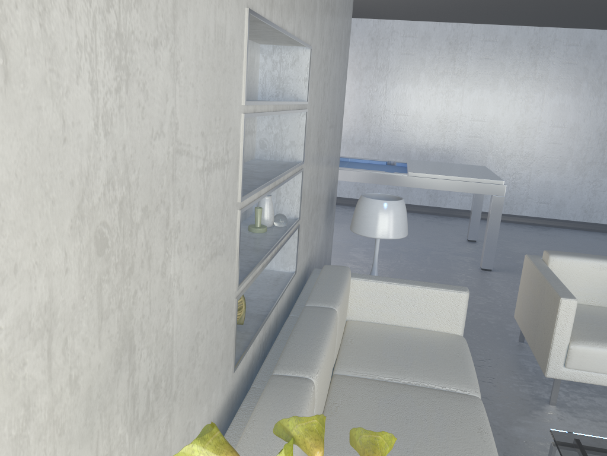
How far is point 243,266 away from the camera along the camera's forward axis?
1.66m

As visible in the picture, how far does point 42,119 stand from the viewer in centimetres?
59

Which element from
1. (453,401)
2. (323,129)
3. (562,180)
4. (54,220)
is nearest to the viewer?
(54,220)

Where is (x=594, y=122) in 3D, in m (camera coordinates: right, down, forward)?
(3.69, -1.33, 6.66)

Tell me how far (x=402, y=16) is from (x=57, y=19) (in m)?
6.55

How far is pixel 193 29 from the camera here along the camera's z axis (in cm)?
98

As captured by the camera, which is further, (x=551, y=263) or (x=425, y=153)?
(x=425, y=153)

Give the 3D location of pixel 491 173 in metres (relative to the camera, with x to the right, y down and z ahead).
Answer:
(1.87, -0.55, 5.25)

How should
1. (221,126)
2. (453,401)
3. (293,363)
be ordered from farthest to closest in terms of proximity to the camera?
(453,401) → (293,363) → (221,126)

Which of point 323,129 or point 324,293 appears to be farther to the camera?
point 323,129

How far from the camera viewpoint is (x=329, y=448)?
1.71 metres

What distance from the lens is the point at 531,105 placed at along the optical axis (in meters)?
6.74

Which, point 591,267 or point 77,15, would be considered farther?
point 591,267

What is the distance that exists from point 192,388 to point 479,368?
233 centimetres

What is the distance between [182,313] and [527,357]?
9.19 ft

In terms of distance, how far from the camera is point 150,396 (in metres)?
0.97

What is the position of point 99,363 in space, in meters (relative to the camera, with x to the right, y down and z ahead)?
(-0.30, 0.20, 0.78)

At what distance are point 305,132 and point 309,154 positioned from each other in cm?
18

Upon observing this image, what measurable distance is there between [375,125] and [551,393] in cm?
496

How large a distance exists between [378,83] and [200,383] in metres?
6.35

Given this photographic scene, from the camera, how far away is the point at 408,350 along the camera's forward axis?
240cm

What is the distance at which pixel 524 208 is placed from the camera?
7048 millimetres

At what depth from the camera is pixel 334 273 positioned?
8.32 feet
